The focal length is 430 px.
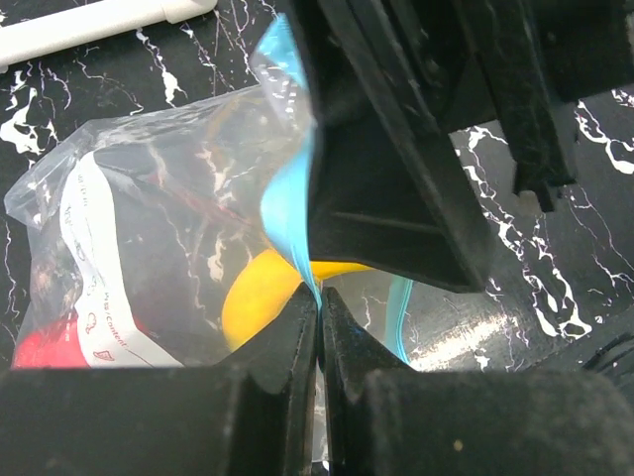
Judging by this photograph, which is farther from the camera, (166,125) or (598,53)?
(166,125)

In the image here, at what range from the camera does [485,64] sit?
9.4 cm

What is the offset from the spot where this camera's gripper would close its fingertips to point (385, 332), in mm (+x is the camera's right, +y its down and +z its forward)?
(54, 55, 186)

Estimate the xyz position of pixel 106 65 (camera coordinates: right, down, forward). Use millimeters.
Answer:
(-178, -146, 364)

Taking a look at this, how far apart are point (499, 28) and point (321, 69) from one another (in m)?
0.04

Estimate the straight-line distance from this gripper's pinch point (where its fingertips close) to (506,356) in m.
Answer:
0.26

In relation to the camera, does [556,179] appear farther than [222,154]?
No

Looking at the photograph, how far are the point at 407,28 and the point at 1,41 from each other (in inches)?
15.17

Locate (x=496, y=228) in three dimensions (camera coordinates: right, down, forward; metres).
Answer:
(0.153, -0.008, 0.360)

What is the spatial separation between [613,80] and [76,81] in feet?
1.27

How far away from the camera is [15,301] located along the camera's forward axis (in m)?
0.32

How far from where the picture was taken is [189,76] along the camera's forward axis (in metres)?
0.37

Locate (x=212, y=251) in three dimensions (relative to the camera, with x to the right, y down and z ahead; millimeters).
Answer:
(-80, 10, 333)

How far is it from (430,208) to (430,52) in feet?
0.12

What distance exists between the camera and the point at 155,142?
34.9 centimetres

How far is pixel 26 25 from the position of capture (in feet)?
1.12

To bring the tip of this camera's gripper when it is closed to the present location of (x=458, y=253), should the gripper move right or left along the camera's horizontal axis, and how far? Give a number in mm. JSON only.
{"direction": "right", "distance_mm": 36}

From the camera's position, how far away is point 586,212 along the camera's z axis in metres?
0.37

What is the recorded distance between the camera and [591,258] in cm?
36.1

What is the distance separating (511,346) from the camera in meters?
0.34

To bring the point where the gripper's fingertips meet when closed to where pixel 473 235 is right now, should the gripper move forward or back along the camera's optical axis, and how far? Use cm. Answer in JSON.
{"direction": "back", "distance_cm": 3.6}

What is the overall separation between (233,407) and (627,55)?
107 mm

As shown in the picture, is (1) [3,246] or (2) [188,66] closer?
(1) [3,246]

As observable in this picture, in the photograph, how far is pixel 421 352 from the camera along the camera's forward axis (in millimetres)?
335

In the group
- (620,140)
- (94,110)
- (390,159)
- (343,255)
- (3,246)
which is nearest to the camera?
(390,159)

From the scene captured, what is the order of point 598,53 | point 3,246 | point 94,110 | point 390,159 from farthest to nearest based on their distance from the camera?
point 94,110 → point 3,246 → point 390,159 → point 598,53

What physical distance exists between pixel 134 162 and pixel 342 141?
0.28m
